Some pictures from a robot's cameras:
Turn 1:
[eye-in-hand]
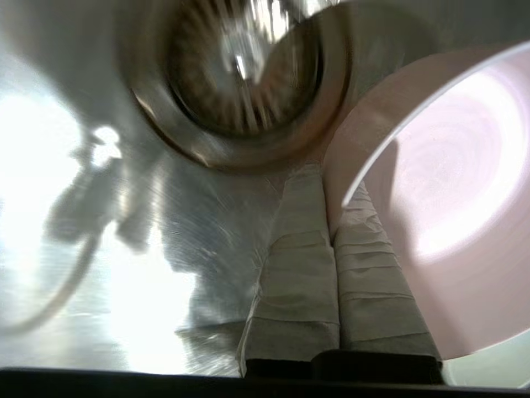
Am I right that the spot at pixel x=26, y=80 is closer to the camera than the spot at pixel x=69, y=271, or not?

yes

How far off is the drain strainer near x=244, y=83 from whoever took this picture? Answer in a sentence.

It's 18.5 cm away.

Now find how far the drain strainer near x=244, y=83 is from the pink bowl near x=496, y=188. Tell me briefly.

Looks like 14.3 cm.

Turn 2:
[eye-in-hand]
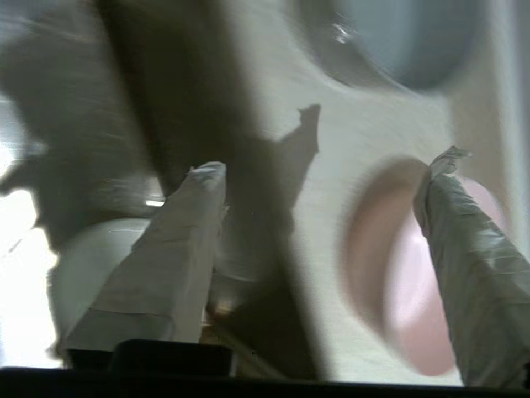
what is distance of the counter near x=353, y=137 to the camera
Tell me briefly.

About 22.4 cm.

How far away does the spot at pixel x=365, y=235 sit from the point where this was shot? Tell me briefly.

Roughly 22.6 cm.

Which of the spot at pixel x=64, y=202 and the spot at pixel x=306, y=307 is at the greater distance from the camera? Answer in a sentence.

That would be the spot at pixel x=64, y=202.

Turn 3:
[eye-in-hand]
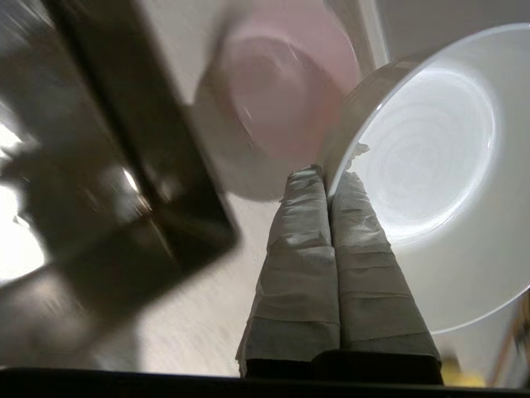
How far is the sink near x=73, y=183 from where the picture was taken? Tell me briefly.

Looks like 33.8 cm.

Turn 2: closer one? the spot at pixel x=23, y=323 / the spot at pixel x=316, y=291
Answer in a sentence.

That's the spot at pixel x=316, y=291.

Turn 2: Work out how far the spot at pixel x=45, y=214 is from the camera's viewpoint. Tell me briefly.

Depth: 32.9 cm.

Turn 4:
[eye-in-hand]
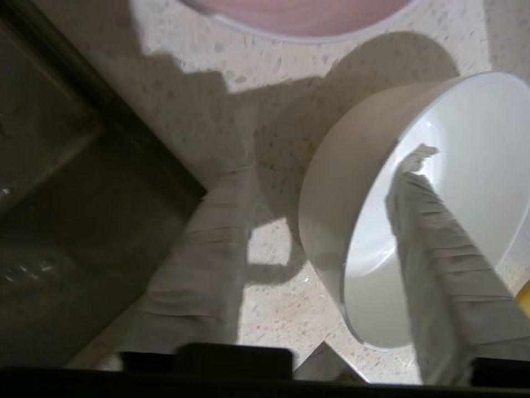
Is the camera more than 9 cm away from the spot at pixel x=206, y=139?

yes

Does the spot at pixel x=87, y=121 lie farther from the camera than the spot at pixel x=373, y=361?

no

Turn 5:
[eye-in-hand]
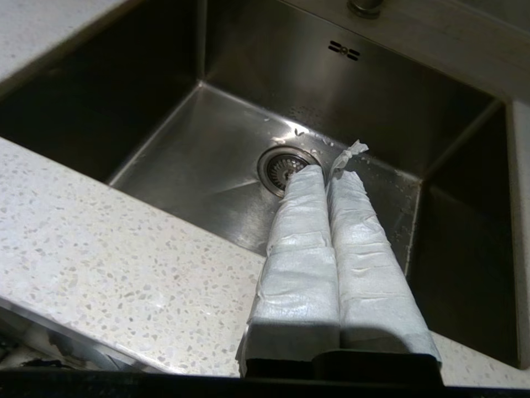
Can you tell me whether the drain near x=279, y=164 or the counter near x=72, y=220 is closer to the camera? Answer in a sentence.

Pretty sure it's the counter.

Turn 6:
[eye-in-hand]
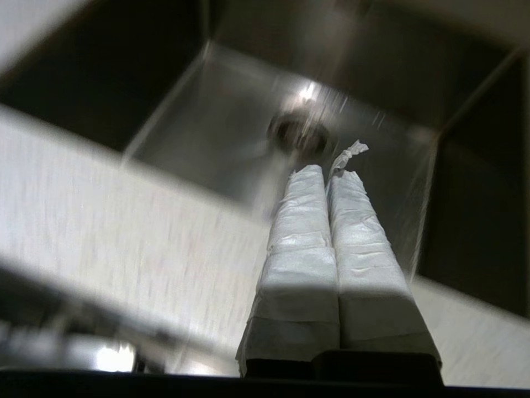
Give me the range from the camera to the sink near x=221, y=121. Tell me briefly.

60.1 cm or so.

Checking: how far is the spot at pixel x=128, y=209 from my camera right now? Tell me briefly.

Somewhere near 26.4 cm.

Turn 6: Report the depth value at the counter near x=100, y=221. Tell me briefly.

Somewhere near 25.9 cm.

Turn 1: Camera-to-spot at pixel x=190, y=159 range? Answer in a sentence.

It's roughly 19.1 cm from the lens.

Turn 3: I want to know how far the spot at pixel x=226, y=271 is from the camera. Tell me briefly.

Around 29.6 cm.

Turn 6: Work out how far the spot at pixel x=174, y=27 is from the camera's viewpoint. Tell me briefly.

Roughly 54.9 cm from the viewpoint.

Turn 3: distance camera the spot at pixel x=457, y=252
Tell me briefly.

About 19.3 cm from the camera.

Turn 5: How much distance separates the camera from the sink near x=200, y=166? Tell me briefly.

Estimated at 58.6 cm.

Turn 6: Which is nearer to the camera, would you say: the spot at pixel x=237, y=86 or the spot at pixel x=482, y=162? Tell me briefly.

Looks like the spot at pixel x=482, y=162.

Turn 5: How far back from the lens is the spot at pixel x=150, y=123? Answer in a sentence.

It's 58.4 cm away.

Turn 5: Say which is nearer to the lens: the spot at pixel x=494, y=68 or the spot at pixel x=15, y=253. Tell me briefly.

Should be the spot at pixel x=15, y=253.

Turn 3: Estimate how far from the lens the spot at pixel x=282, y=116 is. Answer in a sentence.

The camera is 30.3 cm from the spot at pixel x=282, y=116.

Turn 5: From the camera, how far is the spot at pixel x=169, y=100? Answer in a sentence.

The depth is 61.6 cm.

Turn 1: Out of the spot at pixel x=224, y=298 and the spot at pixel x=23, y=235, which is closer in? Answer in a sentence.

The spot at pixel x=23, y=235 is nearer the lens.

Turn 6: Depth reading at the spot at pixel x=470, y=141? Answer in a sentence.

It's roughly 49.8 cm from the lens.

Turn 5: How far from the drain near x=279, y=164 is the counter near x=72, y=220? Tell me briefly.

Close to 39.8 cm.

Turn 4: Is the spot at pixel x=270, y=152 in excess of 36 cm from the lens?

no

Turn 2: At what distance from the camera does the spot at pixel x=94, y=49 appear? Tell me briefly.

About 32.7 cm from the camera.

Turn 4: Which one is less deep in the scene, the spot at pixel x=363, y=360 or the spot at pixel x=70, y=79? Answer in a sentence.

The spot at pixel x=70, y=79 is closer to the camera.

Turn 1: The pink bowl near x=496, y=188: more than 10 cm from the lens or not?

yes

